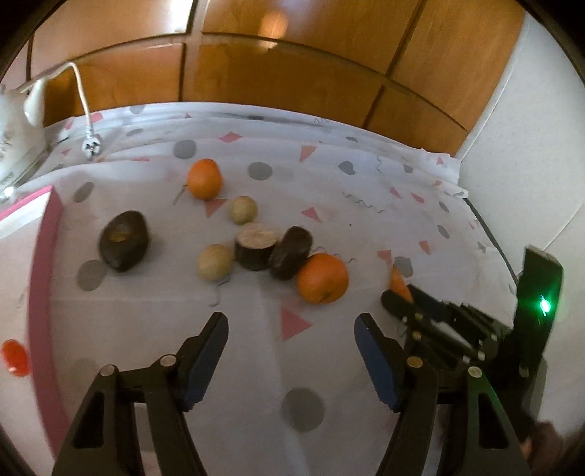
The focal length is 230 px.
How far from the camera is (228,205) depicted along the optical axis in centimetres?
21.5

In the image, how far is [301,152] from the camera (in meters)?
0.29

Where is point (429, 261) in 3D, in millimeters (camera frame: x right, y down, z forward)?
(183, 9, 255)

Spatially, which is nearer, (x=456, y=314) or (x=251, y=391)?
(x=251, y=391)

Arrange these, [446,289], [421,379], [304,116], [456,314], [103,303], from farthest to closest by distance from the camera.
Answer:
1. [304,116]
2. [446,289]
3. [456,314]
4. [103,303]
5. [421,379]

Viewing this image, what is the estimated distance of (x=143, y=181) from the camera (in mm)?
197

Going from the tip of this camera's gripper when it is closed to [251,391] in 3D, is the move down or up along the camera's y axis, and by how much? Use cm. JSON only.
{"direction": "down", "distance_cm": 5.1}

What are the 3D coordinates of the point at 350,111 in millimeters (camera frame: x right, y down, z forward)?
(129, -305, 396)

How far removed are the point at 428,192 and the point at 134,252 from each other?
491 millimetres

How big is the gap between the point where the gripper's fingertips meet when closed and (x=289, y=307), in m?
0.04

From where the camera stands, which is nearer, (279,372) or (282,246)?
(279,372)

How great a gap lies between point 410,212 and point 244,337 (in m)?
0.30

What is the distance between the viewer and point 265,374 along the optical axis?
13.2 centimetres

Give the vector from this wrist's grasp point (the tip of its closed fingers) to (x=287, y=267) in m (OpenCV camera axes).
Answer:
(-0.002, -0.026, 0.030)

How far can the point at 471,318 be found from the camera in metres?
0.14

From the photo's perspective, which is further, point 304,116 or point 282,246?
point 304,116

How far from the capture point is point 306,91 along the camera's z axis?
1.138 feet

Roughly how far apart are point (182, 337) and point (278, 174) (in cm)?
21.2

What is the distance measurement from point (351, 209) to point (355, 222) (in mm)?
22

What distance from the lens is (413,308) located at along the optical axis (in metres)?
0.16

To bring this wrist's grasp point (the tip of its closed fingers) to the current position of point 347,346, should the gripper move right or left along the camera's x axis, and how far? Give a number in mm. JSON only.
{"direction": "right", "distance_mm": 45}

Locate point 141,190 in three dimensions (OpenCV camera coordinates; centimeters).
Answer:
(-15.5, -6.7, 19.1)

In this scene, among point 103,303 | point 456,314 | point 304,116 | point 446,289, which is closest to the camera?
point 103,303

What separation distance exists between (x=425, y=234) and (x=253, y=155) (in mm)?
269

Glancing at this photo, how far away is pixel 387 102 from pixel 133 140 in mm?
502

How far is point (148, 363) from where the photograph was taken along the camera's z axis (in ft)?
0.36

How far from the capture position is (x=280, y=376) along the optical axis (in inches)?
5.25
